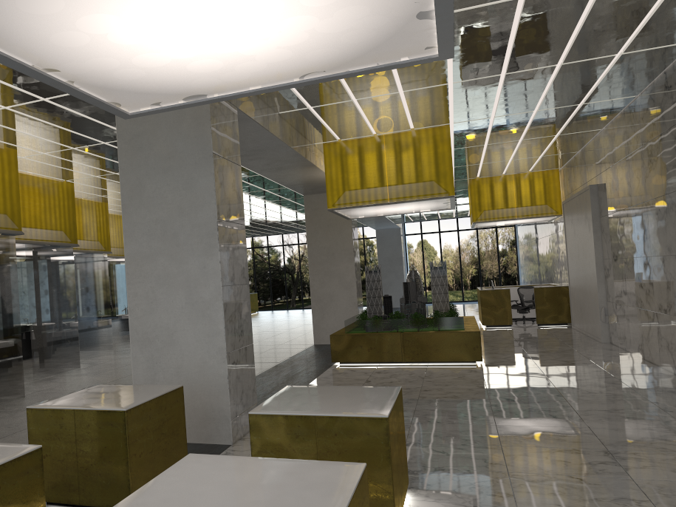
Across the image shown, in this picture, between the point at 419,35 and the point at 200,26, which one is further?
the point at 419,35

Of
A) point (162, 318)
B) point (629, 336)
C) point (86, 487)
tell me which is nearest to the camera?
point (86, 487)

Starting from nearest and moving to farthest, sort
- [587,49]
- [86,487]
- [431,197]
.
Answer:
[86,487] → [587,49] → [431,197]

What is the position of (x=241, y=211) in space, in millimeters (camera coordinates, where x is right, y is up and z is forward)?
(-1584, 702, 10491)

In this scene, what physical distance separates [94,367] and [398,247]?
2920 cm

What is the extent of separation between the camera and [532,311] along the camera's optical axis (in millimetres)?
29880

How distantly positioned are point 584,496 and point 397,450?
7.01 ft

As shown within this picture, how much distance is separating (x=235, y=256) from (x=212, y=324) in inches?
50.2

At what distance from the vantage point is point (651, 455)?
8.76 meters

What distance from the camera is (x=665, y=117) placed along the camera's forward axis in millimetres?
14228

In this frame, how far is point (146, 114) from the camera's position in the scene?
6.03 meters

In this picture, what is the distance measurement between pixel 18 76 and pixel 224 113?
11.0 ft

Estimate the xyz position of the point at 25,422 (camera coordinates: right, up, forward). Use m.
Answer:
(-5.77, -3.18, 10.78)

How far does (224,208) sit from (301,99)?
4.02 metres

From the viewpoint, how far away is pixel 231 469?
4.15 metres

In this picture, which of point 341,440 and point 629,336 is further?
point 629,336

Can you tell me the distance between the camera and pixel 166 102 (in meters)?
5.81

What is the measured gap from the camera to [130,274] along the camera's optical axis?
375 inches

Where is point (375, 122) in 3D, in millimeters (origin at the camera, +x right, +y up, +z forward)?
(816, 3032, 15410)

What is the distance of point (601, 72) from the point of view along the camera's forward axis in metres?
13.6

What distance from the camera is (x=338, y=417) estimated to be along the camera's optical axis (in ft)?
19.2

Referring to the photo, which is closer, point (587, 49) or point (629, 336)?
point (587, 49)

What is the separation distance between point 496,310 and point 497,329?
0.92 metres
